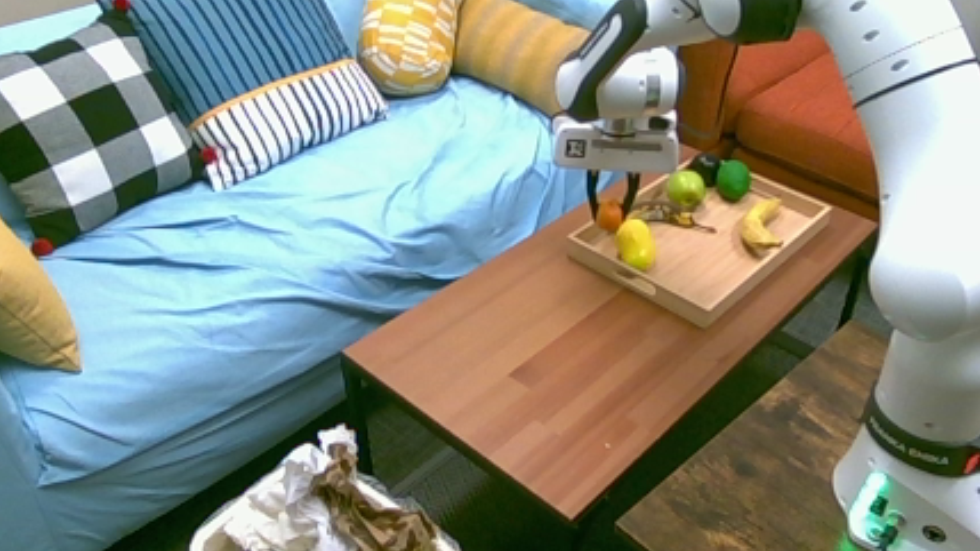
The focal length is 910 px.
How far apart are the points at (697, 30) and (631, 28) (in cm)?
8.0
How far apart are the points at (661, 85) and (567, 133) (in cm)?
20.7
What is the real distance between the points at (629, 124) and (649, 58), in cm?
14.1
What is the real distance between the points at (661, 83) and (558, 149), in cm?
23.4
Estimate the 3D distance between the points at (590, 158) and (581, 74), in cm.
23.6
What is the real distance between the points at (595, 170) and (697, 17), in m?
0.426
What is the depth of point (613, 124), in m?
1.374
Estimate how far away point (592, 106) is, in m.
1.229
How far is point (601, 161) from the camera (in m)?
1.434
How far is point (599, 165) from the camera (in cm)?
143.8
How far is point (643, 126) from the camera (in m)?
1.380
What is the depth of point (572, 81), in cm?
123.4
